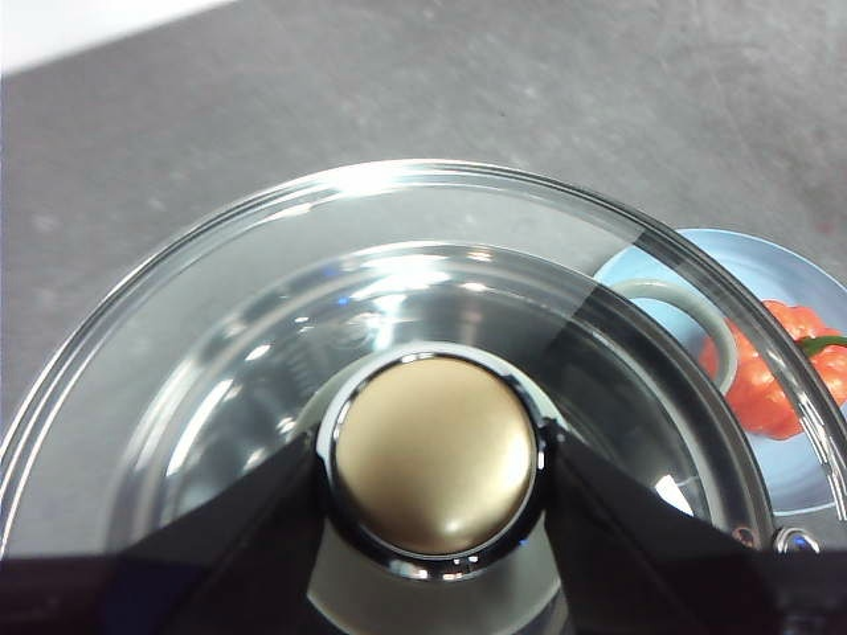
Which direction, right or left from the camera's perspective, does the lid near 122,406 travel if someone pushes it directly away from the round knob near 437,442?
Left.

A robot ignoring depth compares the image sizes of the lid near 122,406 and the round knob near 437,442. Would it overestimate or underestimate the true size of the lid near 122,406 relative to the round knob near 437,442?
Underestimate.

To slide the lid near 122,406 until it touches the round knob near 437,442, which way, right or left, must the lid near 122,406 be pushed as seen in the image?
Right.

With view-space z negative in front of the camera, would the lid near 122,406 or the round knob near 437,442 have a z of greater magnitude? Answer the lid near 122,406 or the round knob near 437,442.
The lid.

